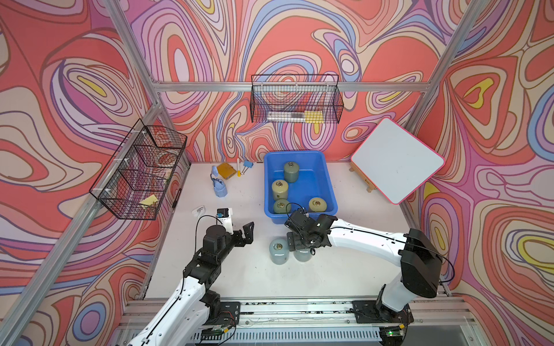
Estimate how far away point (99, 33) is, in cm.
66.5
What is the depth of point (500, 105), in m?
0.639
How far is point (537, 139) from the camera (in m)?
0.546
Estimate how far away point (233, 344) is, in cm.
69.9
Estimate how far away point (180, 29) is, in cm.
76.8
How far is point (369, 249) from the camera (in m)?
0.499
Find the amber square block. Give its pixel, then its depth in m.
(226, 171), 1.168 m
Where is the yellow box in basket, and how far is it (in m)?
(310, 116), 0.836 m
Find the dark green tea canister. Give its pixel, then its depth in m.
(291, 169), 1.086 m
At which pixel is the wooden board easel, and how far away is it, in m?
(370, 187), 1.068 m
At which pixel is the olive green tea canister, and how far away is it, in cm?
(280, 188), 100.0 cm
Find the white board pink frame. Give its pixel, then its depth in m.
(393, 167), 0.988 m
